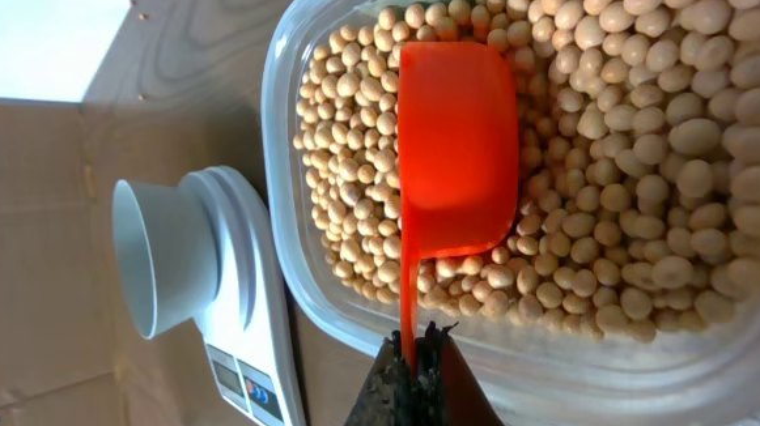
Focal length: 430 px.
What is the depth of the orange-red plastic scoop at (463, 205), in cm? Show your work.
Physical span ≈ 2.8 cm
Edges: (401, 206), (515, 205)
Apparent span = √((515 - 401)² + (206 - 205)²) = 114 px
Distance = focal length × physical span / apparent span = 430 × 2.8 / 114 = 10.6 cm
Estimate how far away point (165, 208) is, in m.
0.288
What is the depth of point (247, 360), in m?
0.339
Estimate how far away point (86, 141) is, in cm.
89.8
